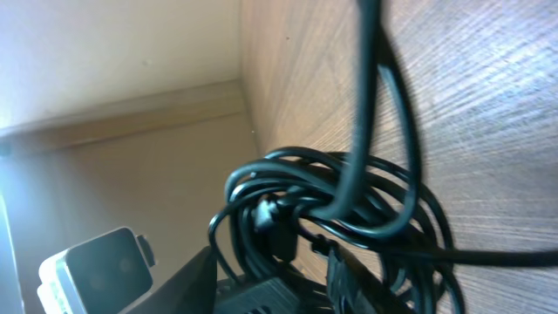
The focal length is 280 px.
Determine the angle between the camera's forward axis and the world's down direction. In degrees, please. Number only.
78
